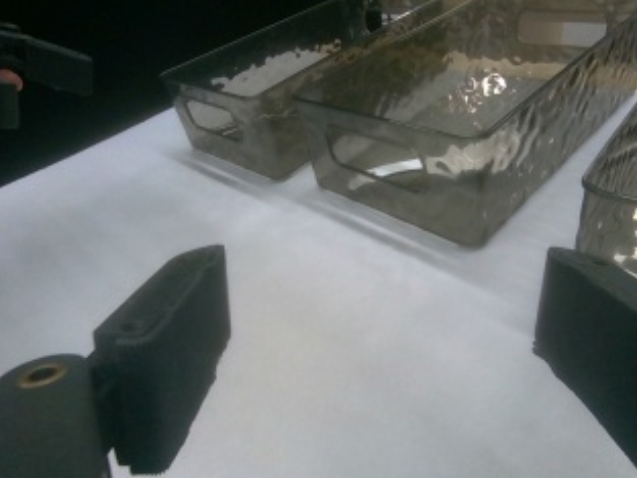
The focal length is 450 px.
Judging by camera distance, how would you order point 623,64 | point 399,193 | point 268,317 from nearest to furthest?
point 268,317 → point 399,193 → point 623,64

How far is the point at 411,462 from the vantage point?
7.11 inches

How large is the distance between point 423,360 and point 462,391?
0.024 m

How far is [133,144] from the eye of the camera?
1.654ft

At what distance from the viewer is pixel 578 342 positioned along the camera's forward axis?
81 mm

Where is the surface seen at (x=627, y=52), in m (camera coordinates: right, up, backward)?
(0.233, 0.141, -0.320)

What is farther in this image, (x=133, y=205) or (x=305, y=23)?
(x=305, y=23)

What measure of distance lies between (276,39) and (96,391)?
0.500m

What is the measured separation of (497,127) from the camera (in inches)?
8.76

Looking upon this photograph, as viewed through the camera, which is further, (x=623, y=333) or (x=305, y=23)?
(x=305, y=23)

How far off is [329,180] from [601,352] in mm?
277

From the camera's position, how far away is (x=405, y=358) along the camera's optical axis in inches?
8.65

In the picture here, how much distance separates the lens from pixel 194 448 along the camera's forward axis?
8.20 inches

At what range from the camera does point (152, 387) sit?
66 mm

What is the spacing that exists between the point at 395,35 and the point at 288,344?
308 mm

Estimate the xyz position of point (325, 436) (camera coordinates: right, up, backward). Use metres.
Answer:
(0.003, -0.088, -0.198)

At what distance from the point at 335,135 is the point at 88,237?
0.738 feet

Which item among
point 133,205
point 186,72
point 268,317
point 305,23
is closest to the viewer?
point 268,317

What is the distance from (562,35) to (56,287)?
1.559 ft

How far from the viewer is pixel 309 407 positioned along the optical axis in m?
0.211

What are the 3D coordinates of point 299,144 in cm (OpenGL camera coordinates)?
(-1.6, 8.0, -37.5)

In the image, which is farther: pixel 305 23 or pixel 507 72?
pixel 305 23

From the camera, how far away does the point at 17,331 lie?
0.304 m
